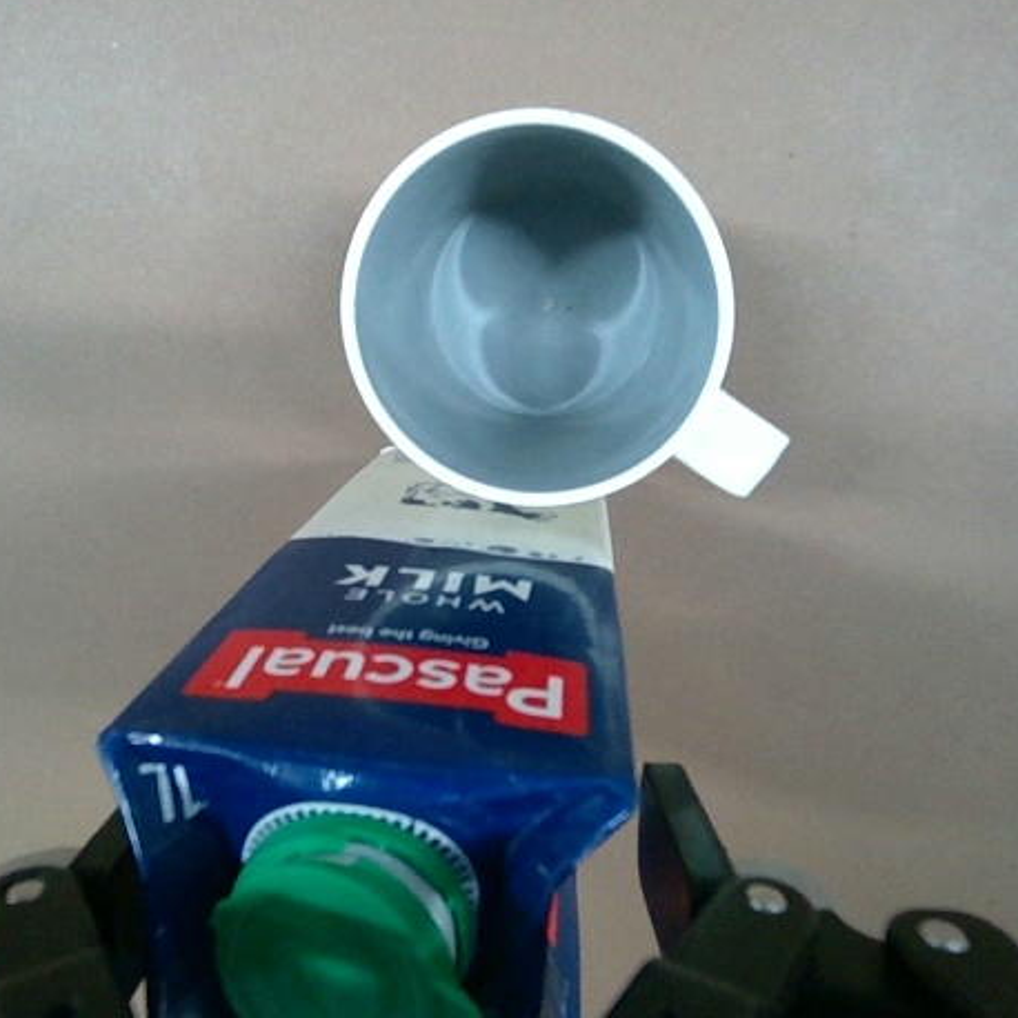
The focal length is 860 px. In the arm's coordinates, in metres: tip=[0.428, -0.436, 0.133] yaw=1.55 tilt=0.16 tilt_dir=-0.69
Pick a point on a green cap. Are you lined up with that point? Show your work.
Green cap: pixel (343, 919)
Going straight down, the gripper lands at: (486, 588)
Gap right in the image ≈ 0.001 m
Gap up in the image ≈ 0.025 m (as if seen from straight overhead; perspective puts the point's pixel below the landing spot)
Image right, in the arm's axes = (cos(yaw), sin(yaw)) = (cos(1.55), sin(1.55)) = (0.021, 1.000)
Image up, in the arm's axes = (-sin(yaw), cos(yaw)) = (-1.000, 0.021)
Move = gap right × image right + gap up × image up = 0.001 × (0.021, 1.000) + 0.025 × (-1.000, 0.021) = (-0.025, 0.002) m
Target = tip + move = (0.428, -0.436) + (-0.025, 0.002) = (0.403, -0.434) m
Distance to move = √((-0.025)² + 0.002²) = 0.025 m
Lined up (within 0.02 m)? 0.025 ≥ 0.02, so no
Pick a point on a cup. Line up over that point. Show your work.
Cup: pixel (541, 301)
Going straight down, the gripper lands at: (486, 588)
Gap right in the image ≈ 0.019 m
Gap up in the image ≈ 0.096 m
Image right, in the arm's axes = (cos(yaw), sin(yaw)) = (cos(1.55), sin(1.55)) = (0.021, 1.000)
Image up, in the arm's axes = (-sin(yaw), cos(yaw)) = (-1.000, 0.021)
Move = gap right × image right + gap up × image up = 0.019 × (0.021, 1.000) + 0.096 × (-1.000, 0.021) = (-0.096, 0.021) m
Target = tip + move = (0.428, -0.436) + (-0.096, 0.021) = (0.332, -0.415) m
Distance to move = √((-0.096)² + 0.021²) = 0.098 m
Lined up already (within 0.02 m)? 0.098 ≥ 0.02, so no
